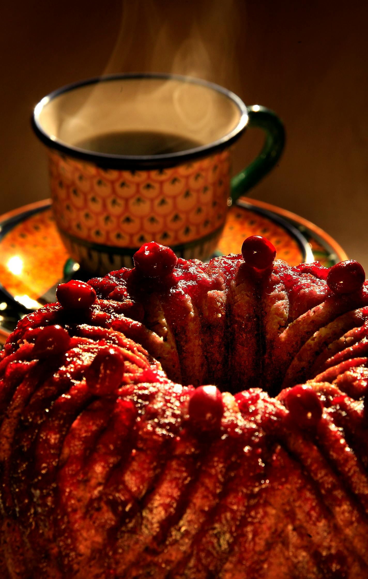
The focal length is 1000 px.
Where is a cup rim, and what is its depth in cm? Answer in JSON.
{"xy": [139, 159], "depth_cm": 40.6}
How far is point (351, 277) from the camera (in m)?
0.30
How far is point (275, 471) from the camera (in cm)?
26.9
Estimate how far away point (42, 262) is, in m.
0.45
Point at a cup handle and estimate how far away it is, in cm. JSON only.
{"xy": [266, 152], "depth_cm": 47.0}
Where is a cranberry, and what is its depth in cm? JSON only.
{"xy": [105, 372], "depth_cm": 27.5}
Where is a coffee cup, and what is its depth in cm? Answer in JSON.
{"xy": [147, 162], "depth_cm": 40.7}
